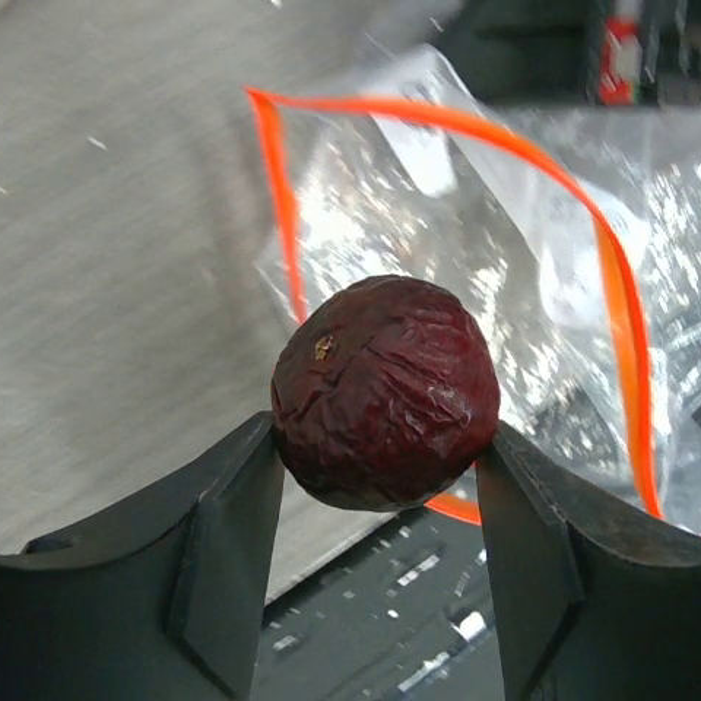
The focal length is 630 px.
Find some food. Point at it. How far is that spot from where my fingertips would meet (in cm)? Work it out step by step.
Where the fingertips would meet: pixel (374, 429), depth ≈ 14.9 cm
Food: pixel (386, 390), depth ≈ 11.8 cm
Forward = object depth − fingertip depth = 11.8 − 14.9 = -3.1 cm
Right of the fingertips ≈ 0.3 cm
Down from the fingertips ≈ -1.1 cm
Distance = √(forward² + right² + down²) = √((-3.1)² + 0.3² + (-1.1)²) = 3.3 cm
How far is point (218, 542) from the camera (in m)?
0.09
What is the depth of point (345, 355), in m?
0.12
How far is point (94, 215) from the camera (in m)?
0.21
